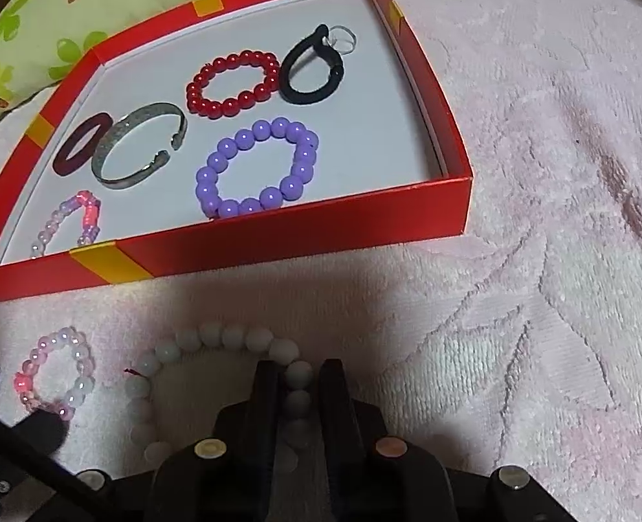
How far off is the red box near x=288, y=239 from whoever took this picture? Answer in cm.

Looks like 14 cm.

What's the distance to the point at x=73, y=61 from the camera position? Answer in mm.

343 mm from the camera.

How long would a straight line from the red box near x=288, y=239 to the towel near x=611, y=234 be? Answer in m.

My estimate is 0.13 m.

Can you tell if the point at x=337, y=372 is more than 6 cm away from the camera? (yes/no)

Yes.

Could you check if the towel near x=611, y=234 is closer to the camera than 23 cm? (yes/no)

Yes.

